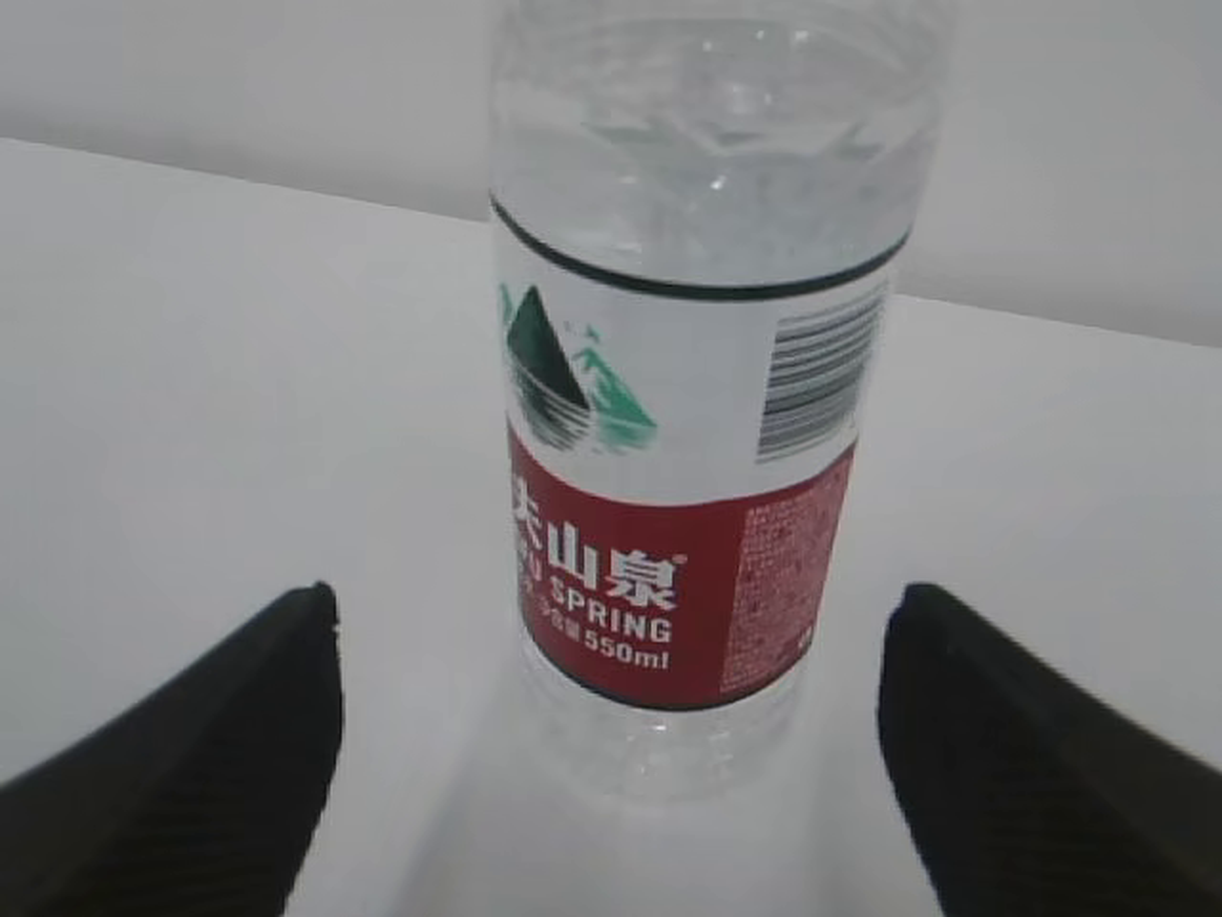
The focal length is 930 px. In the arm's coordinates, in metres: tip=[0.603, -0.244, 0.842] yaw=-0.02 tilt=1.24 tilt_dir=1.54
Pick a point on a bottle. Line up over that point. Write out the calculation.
Bottle: at (688, 383)
Going straight down, the gripper lands at: (583, 894)
Gap right in the image ≈ 0.010 m
Gap up in the image ≈ 0.027 m
Image right, in the arm's axes = (cos(yaw), sin(yaw)) = (cos(-0.02), sin(-0.02)) = (1.000, -0.020)
Image up, in the arm's axes = (-sin(yaw), cos(yaw)) = (0.020, 1.000)
Move = gap right * image right + gap up * image up = 0.010 * (1.000, -0.020) + 0.027 * (0.020, 1.000) = (0.011, 0.027) m
Target = tip + move = (0.603, -0.244) + (0.011, 0.027) = (0.614, -0.217) m
Distance to move = sqrt(0.011^2 + 0.027^2) = 0.029 m
Already lined up (within 0.02 m)? 0.029 >= 0.02, so no
